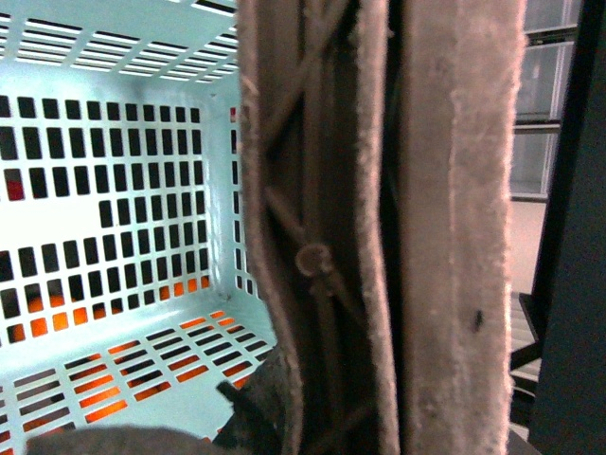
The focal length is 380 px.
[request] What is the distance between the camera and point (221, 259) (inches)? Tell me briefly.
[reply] Point (221, 259) lies at roughly 14.4 inches from the camera.
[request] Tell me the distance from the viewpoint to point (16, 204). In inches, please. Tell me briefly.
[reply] Point (16, 204) sits 10.2 inches from the camera.
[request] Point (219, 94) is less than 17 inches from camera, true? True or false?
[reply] True
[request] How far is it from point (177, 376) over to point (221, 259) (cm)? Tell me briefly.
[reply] In the real scene, point (177, 376) and point (221, 259) are separated by 11.8 centimeters, point to point.
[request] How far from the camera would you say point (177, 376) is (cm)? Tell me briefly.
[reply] Point (177, 376) has a depth from the camera of 28.3 centimeters.
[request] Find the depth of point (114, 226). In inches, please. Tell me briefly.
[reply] In this image, the depth of point (114, 226) is roughly 11.9 inches.
